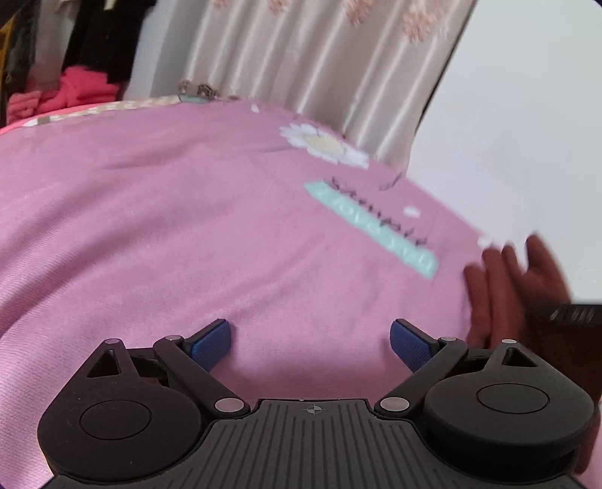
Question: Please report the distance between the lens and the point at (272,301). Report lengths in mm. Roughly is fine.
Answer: About 193 mm.

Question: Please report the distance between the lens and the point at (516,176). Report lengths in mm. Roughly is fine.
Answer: About 395 mm.

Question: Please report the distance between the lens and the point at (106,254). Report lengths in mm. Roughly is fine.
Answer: About 149 mm.

